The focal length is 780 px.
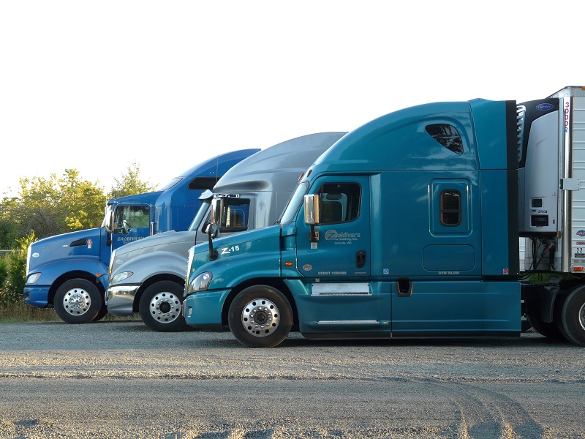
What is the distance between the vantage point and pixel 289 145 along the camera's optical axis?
48.3 feet

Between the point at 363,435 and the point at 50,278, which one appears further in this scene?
the point at 50,278

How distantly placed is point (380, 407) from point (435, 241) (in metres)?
5.06

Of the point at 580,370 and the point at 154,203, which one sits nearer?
the point at 580,370

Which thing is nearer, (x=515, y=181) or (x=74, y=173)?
(x=515, y=181)

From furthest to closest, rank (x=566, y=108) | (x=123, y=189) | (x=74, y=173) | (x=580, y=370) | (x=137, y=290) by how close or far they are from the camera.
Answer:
(x=74, y=173)
(x=123, y=189)
(x=137, y=290)
(x=566, y=108)
(x=580, y=370)

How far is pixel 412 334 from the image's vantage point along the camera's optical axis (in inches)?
446

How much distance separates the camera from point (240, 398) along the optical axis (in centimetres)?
704

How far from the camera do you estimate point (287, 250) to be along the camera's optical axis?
11.3 metres

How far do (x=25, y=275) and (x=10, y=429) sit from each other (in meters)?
14.9

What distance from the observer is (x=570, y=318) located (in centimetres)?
1138

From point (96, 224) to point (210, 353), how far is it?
60.2 metres

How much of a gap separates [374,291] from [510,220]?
2237 mm

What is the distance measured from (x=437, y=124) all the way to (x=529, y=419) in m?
6.11

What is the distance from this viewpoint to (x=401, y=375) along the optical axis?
8.39 meters

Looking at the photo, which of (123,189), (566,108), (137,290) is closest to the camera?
(566,108)

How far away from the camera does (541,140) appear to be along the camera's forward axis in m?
11.5

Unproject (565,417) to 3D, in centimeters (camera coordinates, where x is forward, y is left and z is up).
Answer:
(626, -220, -160)

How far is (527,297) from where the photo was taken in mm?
11867

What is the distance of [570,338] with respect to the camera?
1138 cm

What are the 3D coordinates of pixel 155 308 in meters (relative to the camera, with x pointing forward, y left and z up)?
(14.95, 2.64, -1.71)

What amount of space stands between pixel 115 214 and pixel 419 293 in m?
8.75

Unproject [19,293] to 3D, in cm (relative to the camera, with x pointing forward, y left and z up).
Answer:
(2158, 759, -204)
